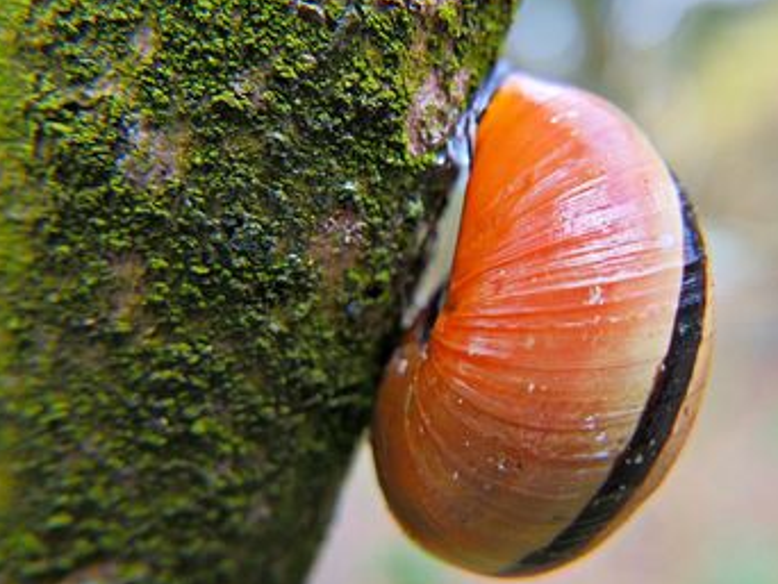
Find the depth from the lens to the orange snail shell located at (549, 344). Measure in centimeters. 3.7 centimeters
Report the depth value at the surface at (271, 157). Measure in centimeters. 3.2 centimeters
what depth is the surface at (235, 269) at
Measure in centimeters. 3.3 centimeters
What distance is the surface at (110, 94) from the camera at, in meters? 0.031 meters
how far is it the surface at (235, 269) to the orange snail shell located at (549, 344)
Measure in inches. 0.5 inches
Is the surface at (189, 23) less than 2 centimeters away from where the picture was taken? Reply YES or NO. NO
